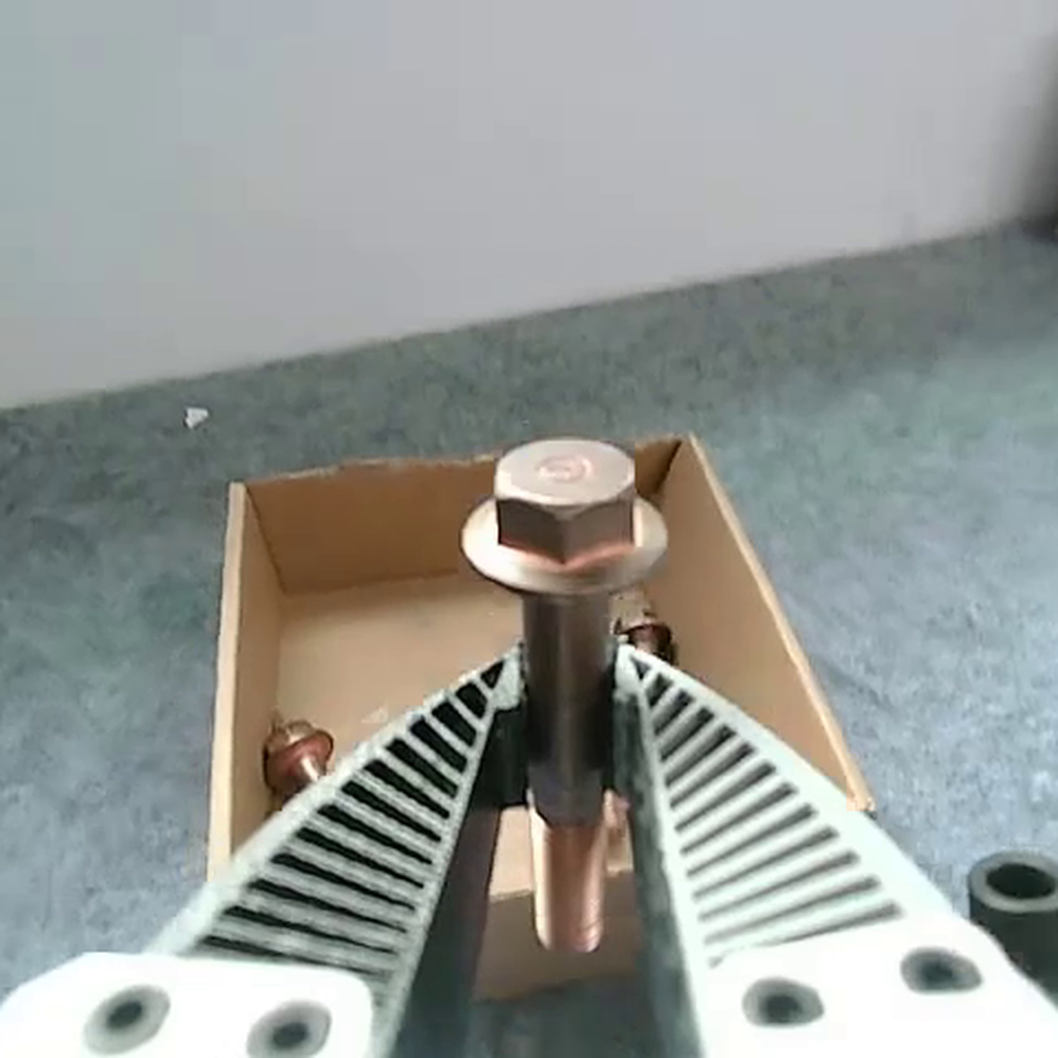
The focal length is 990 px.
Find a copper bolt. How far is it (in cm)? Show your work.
Pixel: (298, 750)
Opposite edges: (278, 791), (311, 726)
Apparent span = √((311 − 278)² + (791 − 726)²) = 73 px
Real span ≈ 2.0 cm
Distance = focal length × real span ÷ apparent span = 990 × 2.0 ÷ 73 = 27.1 cm
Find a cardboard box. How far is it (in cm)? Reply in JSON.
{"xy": [358, 611], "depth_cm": 34.3}
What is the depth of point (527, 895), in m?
0.222
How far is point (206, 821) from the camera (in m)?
0.286
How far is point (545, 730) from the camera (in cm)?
11.5
